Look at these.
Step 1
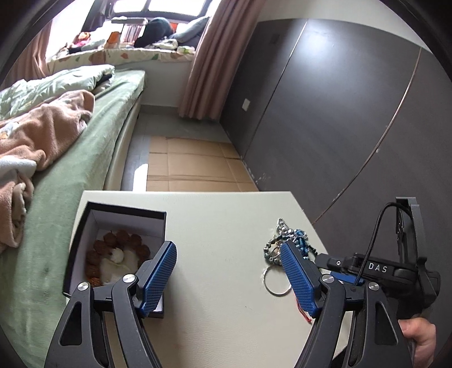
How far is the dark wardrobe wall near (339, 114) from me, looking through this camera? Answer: roughly 558 millimetres
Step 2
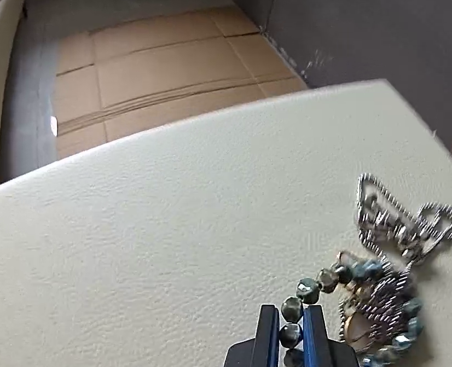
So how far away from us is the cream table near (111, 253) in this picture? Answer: roughly 144 millimetres
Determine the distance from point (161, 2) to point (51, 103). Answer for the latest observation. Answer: roughly 625 millimetres
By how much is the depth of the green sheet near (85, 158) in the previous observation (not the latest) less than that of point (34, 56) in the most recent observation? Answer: 688 millimetres
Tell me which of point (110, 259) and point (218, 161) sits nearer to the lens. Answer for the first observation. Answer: point (110, 259)
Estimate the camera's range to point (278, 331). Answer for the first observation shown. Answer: roughly 176 millimetres
